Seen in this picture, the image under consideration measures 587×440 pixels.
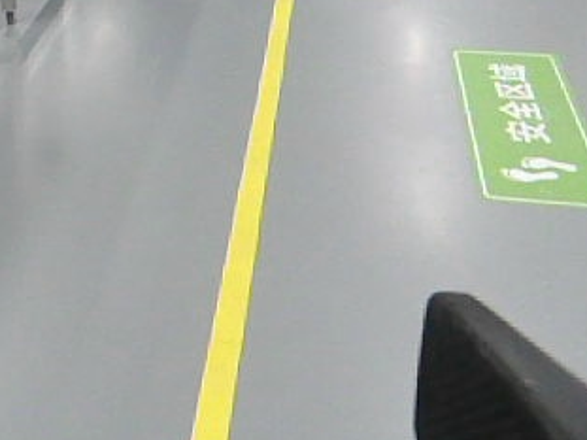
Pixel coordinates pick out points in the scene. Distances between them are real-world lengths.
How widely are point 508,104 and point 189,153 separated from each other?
2.762ft

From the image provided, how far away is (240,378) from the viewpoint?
1572 mm

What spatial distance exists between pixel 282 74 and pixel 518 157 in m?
0.66

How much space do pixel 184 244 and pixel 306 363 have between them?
391mm

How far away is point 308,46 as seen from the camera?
105.03 inches

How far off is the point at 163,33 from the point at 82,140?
658 mm

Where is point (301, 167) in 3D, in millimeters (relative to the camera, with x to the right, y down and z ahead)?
(17, -120, 2125)

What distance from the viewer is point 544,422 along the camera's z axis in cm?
9.1

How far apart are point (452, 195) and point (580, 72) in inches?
30.02

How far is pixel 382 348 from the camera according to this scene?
5.421 feet

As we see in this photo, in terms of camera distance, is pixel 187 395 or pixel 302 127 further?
pixel 302 127

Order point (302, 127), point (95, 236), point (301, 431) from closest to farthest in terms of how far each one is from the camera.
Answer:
point (301, 431), point (95, 236), point (302, 127)

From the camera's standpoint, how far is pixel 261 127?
2.27m

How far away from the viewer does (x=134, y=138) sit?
2181 mm

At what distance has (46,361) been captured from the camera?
5.112 feet

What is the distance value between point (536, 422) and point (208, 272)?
1.70 meters

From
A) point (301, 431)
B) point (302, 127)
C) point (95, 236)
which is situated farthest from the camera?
point (302, 127)

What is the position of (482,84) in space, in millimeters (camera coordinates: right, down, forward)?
(495, -362, 2517)

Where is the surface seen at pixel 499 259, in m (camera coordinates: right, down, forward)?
(0.395, 0.074, 1.888)

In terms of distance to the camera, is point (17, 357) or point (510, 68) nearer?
point (17, 357)

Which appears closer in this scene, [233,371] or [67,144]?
[233,371]

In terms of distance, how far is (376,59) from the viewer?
261.9 cm

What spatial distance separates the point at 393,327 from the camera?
1.70 m
